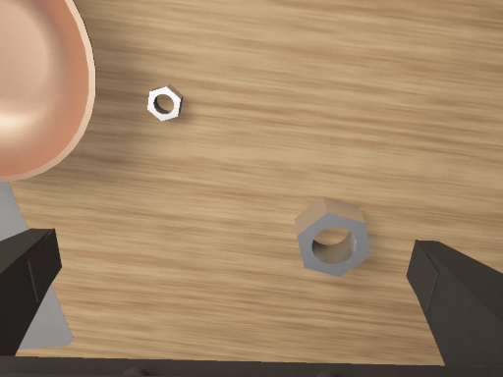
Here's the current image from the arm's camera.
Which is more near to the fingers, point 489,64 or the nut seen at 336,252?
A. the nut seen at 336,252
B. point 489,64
A
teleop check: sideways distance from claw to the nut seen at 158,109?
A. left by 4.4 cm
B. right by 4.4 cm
A
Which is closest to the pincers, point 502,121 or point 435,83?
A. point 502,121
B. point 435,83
B
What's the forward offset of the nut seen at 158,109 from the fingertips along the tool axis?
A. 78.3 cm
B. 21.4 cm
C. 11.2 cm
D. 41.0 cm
C
